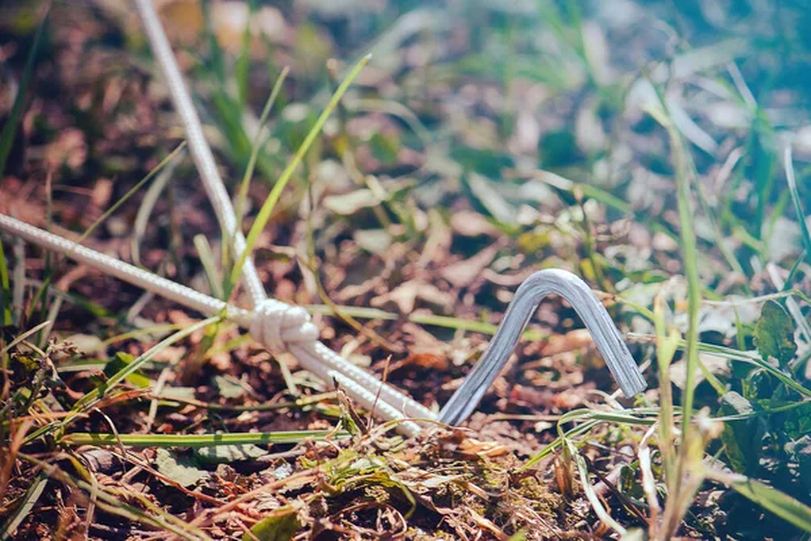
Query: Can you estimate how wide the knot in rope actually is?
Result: 1.2 centimeters
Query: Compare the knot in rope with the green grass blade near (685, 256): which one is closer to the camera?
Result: the green grass blade
